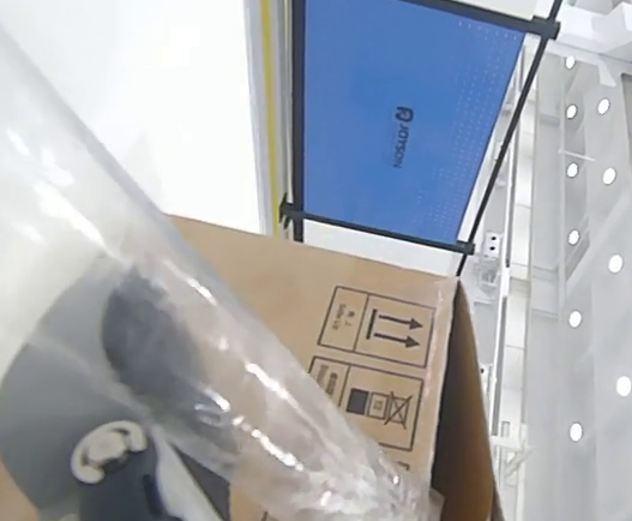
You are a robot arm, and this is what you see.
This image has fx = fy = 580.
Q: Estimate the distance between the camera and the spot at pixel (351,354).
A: 9.8 in.
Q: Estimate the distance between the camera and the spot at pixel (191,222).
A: 11.5 in.
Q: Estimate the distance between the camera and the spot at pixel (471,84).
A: 97.7 in.
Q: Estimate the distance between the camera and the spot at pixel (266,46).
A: 98.9 in.
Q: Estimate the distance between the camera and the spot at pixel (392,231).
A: 133.0 in.
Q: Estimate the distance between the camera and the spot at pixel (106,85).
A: 10.0 in.
